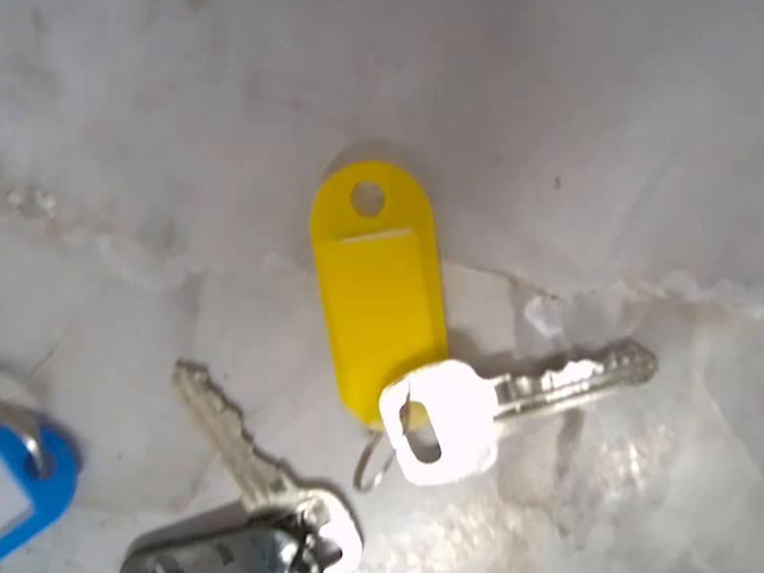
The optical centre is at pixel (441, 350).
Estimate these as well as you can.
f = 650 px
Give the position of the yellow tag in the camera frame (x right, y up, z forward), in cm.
(-1.2, 2.3, 11.6)
